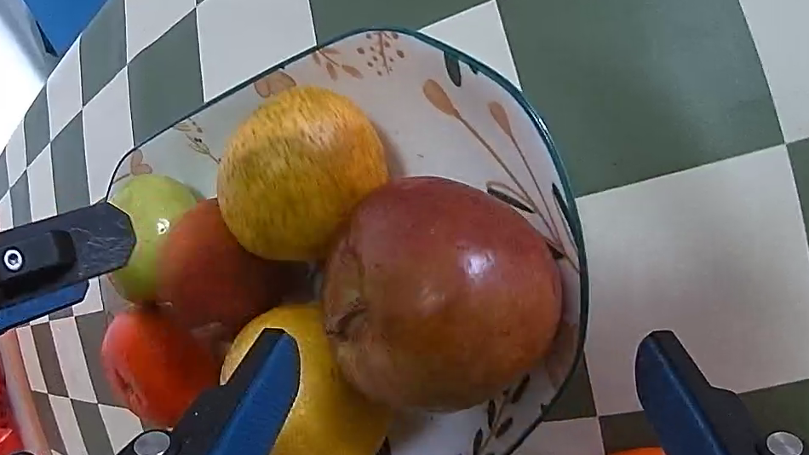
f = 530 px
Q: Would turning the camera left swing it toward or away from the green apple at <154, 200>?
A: toward
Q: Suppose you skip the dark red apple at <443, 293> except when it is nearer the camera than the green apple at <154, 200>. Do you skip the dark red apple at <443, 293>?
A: no
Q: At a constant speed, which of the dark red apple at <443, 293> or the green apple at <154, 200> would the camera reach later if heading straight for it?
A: the green apple
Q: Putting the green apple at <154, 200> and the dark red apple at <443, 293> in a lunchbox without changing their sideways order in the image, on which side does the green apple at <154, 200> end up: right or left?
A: left
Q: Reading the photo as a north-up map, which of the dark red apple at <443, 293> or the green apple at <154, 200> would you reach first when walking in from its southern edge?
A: the dark red apple
